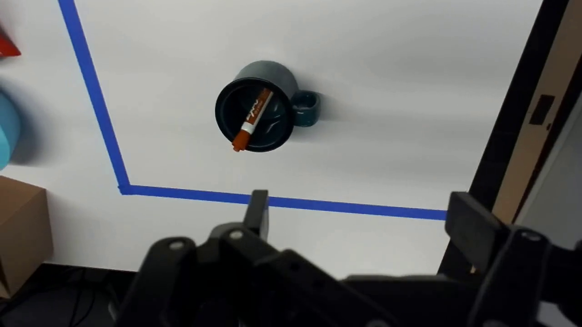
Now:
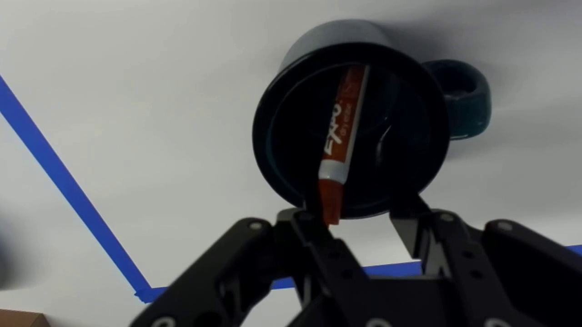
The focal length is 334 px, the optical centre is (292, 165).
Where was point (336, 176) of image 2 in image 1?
[248, 130]
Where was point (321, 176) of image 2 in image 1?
[242, 128]
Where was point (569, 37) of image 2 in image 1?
[370, 96]
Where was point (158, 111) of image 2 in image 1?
[168, 78]
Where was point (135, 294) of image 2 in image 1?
[118, 187]
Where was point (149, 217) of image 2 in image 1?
[143, 136]
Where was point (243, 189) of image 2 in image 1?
[204, 133]
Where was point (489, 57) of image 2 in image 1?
[336, 96]
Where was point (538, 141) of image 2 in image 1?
[357, 142]
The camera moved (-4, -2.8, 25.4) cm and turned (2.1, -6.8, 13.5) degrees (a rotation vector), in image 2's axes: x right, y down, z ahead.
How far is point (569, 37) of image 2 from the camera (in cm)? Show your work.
Match in image 1: (370, 96)
Lens distortion: small
With the camera's turn undone = (370, 96) rotated by (-2.1, 6.8, -13.5) degrees = (394, 85)
Shift in x = 394 - 569 = -175 px
Pixels from centre = 394 - 292 = 102 px
Depth = (focal length · move right - pixels from centre · move ahead) / shift = (334 · (-4) - 102 · 25.4) / (-175) = (-1336 - 2590.8) / (-175) = -3926.8 / (-175) = 22.4 cm
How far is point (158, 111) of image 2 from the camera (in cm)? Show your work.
Match in image 1: (168, 78)
Lens distortion: small
With the camera's turn undone = (168, 78) rotated by (-2.1, 6.8, -13.5) degrees = (197, 119)
Shift in x = 197 - 158 = 39 px
Pixels from centre = 197 - 292 = -95 px
Depth = (focal length · move right - pixels from centre · move ahead) / shift = (334 · (-4) - (-95) · 25.4) / 39 = (-1336 - (-2413)) / 39 = 1077 / 39 = 27.6 cm
